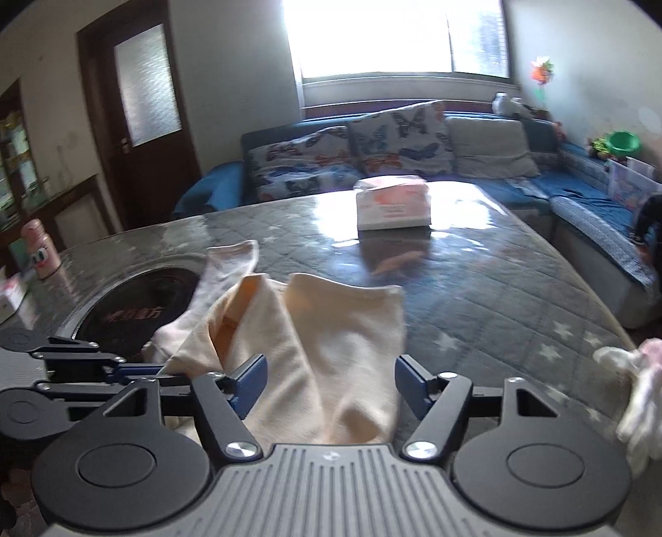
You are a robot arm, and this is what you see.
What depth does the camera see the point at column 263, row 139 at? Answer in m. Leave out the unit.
1.74
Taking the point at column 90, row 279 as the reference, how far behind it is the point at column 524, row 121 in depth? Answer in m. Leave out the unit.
1.14
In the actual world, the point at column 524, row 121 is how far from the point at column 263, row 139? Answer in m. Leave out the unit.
1.81
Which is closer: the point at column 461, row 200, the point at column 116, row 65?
point at column 461, row 200
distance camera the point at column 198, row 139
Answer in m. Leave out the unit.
1.79
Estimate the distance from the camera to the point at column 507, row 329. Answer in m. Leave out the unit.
0.26
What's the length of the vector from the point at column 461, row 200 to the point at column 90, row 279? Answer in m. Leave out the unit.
0.73
